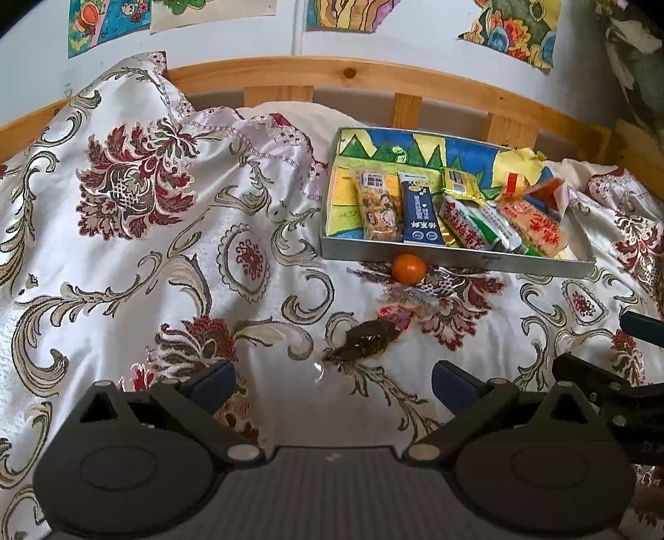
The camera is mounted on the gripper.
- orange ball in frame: yep
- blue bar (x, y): <420, 213>
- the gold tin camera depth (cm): not visible
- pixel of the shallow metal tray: <456, 259>
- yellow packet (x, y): <460, 182>
